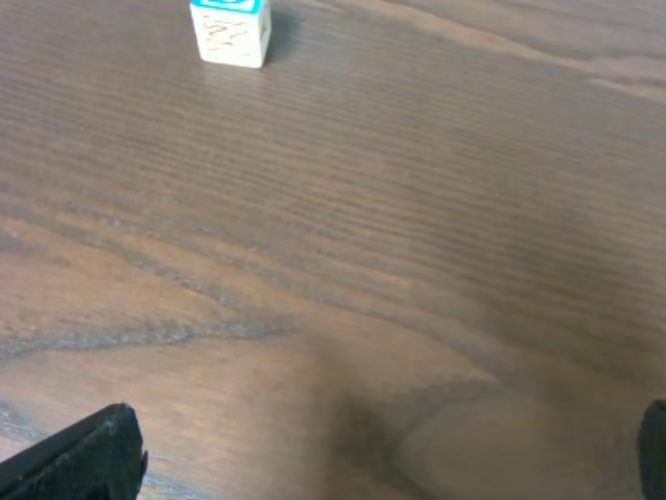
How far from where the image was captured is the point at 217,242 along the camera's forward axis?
0.682 ft

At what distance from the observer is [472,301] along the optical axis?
0.660ft

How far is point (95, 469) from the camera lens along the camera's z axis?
87mm

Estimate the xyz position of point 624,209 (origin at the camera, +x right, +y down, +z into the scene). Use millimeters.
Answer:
(136, -19, 227)

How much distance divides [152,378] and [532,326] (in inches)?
5.60

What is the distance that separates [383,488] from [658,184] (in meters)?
0.19

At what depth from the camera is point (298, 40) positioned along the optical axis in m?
0.27

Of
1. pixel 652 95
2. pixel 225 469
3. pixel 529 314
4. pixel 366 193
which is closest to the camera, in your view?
pixel 225 469

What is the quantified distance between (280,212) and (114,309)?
0.07 metres

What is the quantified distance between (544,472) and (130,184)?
0.637ft

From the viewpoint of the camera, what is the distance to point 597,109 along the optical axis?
0.26 m

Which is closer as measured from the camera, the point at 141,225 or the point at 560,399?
the point at 560,399

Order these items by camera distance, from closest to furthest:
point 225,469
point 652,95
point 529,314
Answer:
point 225,469 → point 529,314 → point 652,95

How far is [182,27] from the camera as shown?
0.27 metres

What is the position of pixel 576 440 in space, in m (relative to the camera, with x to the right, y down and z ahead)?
(0.088, 0.069, 0.177)

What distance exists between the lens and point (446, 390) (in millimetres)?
184

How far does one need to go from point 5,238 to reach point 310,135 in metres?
0.13

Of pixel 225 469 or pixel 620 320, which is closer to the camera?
pixel 225 469

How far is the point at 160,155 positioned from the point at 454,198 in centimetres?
12.8

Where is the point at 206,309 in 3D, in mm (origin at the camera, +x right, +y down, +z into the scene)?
(-46, 22, 195)

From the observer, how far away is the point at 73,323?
0.623 ft

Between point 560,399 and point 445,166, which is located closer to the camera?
point 560,399

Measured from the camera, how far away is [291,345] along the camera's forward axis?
190mm
